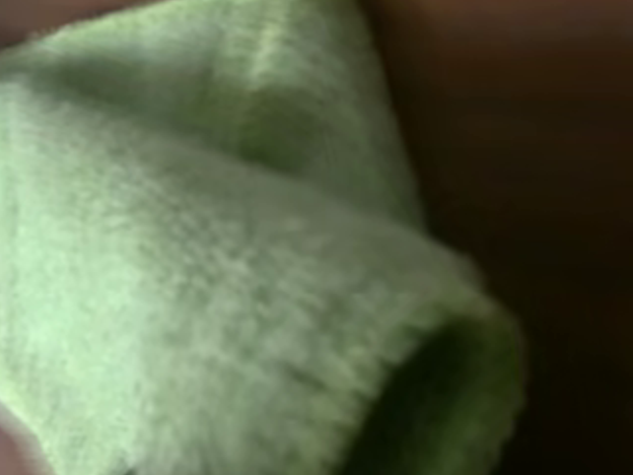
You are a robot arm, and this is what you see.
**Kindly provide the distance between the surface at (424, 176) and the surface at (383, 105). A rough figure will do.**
1 cm

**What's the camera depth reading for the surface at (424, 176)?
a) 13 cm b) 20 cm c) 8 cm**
c)

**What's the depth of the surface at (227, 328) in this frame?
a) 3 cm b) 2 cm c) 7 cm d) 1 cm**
c)

